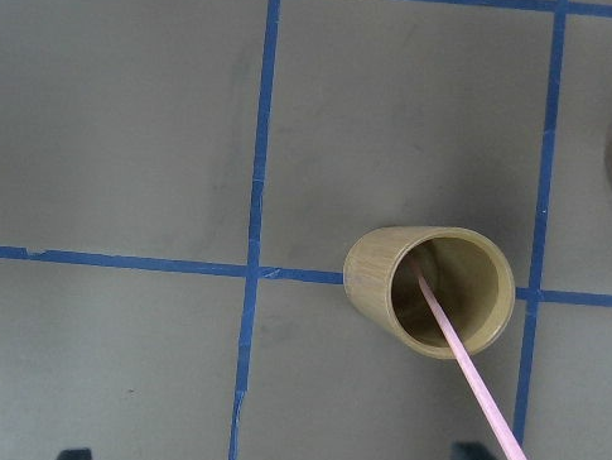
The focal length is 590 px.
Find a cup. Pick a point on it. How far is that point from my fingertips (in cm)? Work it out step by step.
Where the fingertips would meet: pixel (267, 458), depth: about 16.0 cm
Cup: pixel (467, 272), depth: about 41.8 cm
Forward = object depth - fingertip depth = 41.8 - 16.0 = 25.8 cm
Right of the fingertips: about 16.1 cm
Down from the fingertips: about -3.9 cm
Total distance = sqrt(forward^2 + right^2 + down^2) = sqrt(25.8^2 + 16.1^2 + (-3.9)^2) = 30.7 cm
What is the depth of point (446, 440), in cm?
49.7
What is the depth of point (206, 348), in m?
0.494
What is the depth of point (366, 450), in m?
0.498
